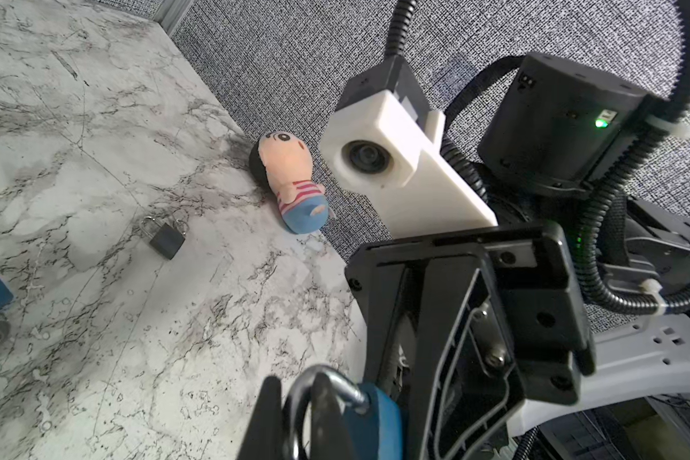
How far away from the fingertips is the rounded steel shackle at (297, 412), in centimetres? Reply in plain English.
Distance from the fingertips to the rounded steel shackle at (297, 412): 1.6cm.
